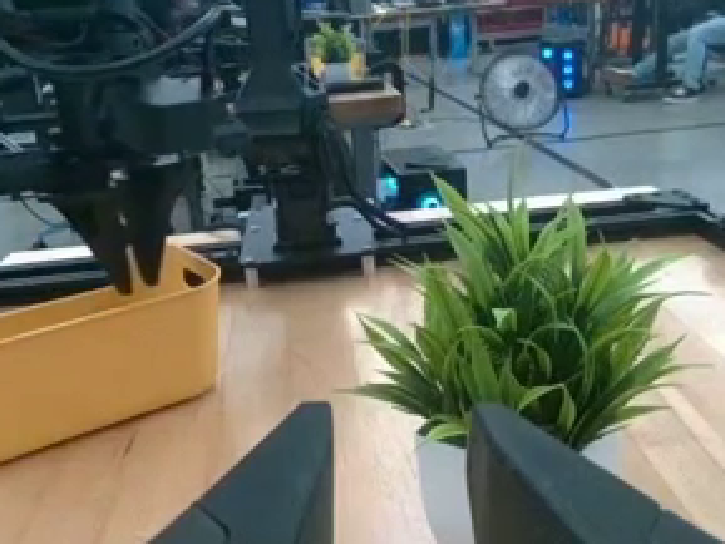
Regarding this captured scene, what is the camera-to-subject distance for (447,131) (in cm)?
354.6

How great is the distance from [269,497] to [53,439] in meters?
0.447

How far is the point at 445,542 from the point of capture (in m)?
0.346

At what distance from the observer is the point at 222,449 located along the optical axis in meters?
0.454

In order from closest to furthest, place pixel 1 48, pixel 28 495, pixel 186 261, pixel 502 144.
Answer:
pixel 1 48 → pixel 28 495 → pixel 186 261 → pixel 502 144

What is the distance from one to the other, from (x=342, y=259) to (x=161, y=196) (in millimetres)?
263

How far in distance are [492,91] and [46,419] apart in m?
3.235

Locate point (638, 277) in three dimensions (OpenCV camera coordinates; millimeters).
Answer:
(104, 2, 313)

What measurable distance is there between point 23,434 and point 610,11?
3.897 m

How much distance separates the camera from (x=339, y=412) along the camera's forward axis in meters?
0.484

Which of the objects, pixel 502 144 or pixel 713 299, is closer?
pixel 713 299

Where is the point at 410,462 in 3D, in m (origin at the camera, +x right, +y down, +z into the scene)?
(0.025, 0.100, 0.426)

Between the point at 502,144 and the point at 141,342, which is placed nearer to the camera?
the point at 141,342

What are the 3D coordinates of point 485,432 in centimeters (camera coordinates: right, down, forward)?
(1.5, 2.0, 9.9)

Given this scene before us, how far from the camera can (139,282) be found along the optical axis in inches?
21.89

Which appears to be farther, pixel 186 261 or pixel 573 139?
pixel 573 139

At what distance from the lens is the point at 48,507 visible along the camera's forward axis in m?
0.413

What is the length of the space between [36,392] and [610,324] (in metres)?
0.328

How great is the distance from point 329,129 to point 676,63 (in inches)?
147.51

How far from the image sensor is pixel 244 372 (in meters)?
0.552

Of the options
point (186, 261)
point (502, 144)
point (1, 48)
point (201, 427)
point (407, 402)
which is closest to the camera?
point (407, 402)

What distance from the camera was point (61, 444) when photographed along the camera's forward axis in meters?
0.479

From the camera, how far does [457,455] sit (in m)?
0.322
